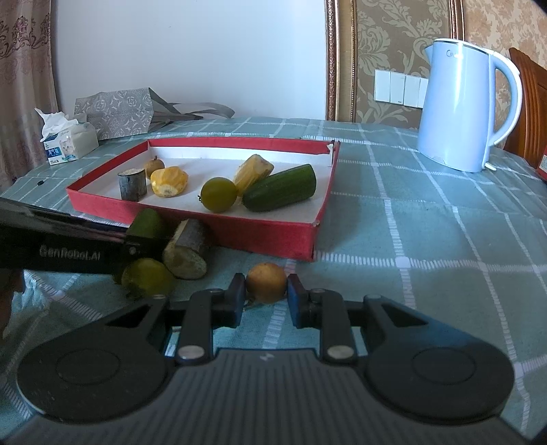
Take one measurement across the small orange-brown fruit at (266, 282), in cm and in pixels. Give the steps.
True size ≈ 2.4 cm
Opposite edges: (266, 263), (266, 304)
Apparent size = 304 - 263 = 41 px
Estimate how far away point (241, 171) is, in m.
0.26
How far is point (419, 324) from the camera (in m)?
0.07
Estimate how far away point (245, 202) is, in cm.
24.2
